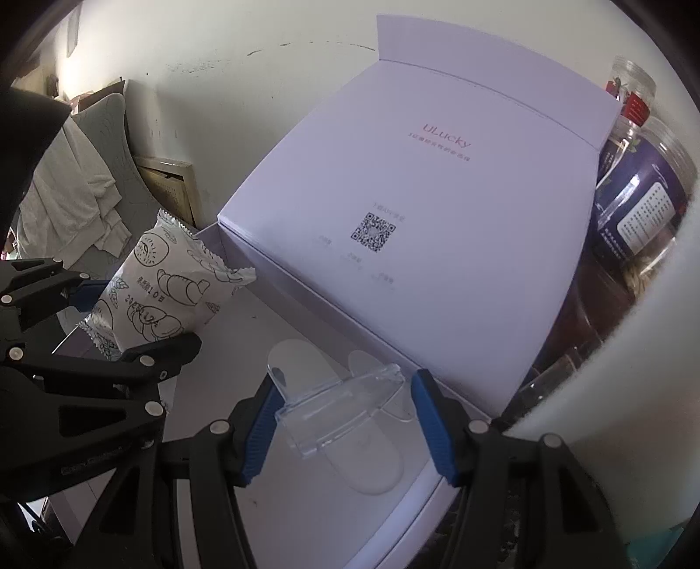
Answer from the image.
> For this image, determine the depth of the spot at (395, 354). Answer in cm. Roughly is fine. Spell it out.
thirteen centimetres
> At what distance from the camera does the spot at (551, 195) appear in cm? Roughly is fine. Spell it out.
twelve centimetres
> Which is closer to where the photo was taken from, the spot at (257, 300) or the spot at (492, 335)?
the spot at (492, 335)
> Of the spot at (490, 399) and the spot at (225, 246), which one is farther from the camera?
the spot at (225, 246)
> The spot at (475, 422) is less than 3 centimetres from camera, true?
no
> Please give distance of the spot at (492, 335) from the spot at (395, 354). Answer in cm. Roughly is fine. Spell it out.
five centimetres
